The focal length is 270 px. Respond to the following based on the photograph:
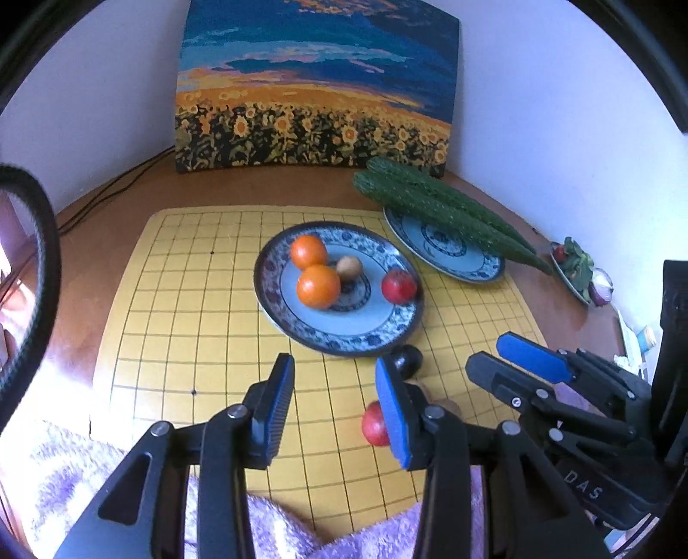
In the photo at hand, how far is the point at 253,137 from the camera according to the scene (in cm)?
32.9

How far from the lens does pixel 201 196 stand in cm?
29.0

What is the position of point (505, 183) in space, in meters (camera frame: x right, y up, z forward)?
(0.382, 0.242, 0.455)

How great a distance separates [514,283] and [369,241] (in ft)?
0.723

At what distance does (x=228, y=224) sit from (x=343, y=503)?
271 millimetres

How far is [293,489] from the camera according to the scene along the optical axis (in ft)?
0.417

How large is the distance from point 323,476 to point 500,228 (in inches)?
13.47

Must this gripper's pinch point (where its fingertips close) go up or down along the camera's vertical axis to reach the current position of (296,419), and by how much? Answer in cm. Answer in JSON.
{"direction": "down", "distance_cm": 4.8}

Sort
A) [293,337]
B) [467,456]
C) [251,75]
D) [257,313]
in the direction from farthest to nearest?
[251,75] → [257,313] → [293,337] → [467,456]

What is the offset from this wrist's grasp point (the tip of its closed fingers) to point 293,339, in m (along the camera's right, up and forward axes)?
(-0.026, 0.003, 0.046)

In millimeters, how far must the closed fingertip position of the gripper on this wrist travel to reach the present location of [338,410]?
58

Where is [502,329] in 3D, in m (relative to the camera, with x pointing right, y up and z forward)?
(0.184, -0.039, 0.242)

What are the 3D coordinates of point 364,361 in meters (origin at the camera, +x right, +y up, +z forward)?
(0.024, -0.052, 0.193)

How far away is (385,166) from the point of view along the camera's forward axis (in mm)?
310

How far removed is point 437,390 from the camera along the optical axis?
0.616 ft

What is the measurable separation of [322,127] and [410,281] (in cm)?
29.6

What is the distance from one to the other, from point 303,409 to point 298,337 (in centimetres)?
5.0

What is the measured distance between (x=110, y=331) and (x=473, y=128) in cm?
67.6

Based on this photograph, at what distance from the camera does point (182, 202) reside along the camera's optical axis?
276mm

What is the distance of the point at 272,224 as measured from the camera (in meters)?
0.271

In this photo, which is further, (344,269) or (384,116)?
(384,116)

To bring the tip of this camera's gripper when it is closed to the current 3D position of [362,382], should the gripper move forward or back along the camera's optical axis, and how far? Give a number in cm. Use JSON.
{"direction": "forward", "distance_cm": 5.2}

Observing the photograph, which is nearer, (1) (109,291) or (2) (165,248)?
(1) (109,291)

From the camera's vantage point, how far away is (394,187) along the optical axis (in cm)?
27.3

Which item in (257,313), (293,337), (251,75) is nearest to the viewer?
(293,337)

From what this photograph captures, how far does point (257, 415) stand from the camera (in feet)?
0.247
